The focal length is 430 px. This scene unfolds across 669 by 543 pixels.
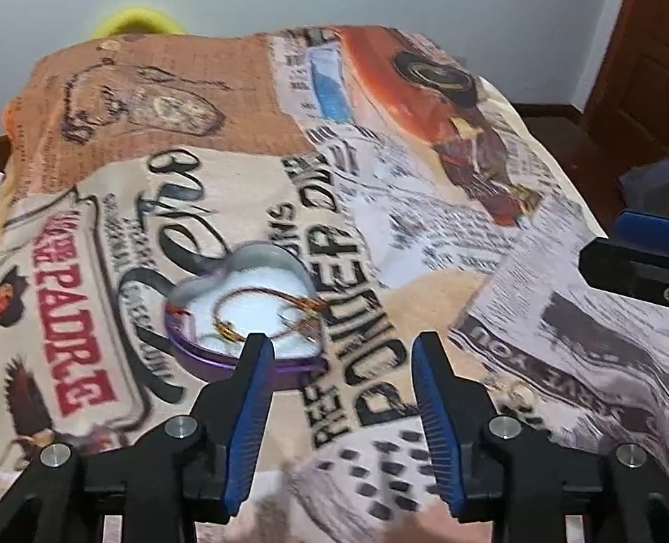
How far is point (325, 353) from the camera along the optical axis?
0.285 m

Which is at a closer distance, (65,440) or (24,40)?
(65,440)

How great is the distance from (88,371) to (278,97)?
1.699ft

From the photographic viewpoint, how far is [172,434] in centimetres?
7.7

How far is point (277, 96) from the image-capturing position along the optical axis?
62.0 centimetres

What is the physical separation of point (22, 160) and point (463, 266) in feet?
1.717

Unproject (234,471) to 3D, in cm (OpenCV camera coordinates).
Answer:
(-1.9, 3.8, 7.5)

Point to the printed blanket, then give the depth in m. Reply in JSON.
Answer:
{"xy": [520, 220], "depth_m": 0.420}

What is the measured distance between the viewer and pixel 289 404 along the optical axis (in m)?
0.252

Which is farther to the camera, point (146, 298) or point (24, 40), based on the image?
point (24, 40)

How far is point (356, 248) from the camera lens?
34.8 centimetres

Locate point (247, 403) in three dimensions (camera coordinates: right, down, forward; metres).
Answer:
(-0.019, 0.030, 0.093)

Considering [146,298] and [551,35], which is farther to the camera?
[551,35]

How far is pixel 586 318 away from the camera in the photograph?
0.330m

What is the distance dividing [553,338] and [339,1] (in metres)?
1.347

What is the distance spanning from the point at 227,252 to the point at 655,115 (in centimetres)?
203.5

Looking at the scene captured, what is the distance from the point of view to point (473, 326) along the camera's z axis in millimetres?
280

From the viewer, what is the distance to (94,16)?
0.983 m
